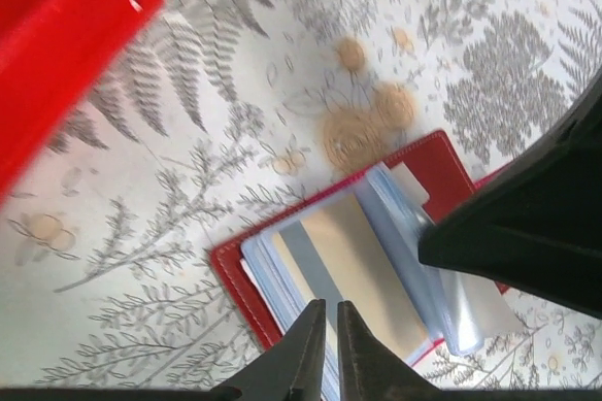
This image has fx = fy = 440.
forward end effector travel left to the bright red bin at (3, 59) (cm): 4.5
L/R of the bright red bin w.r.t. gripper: left
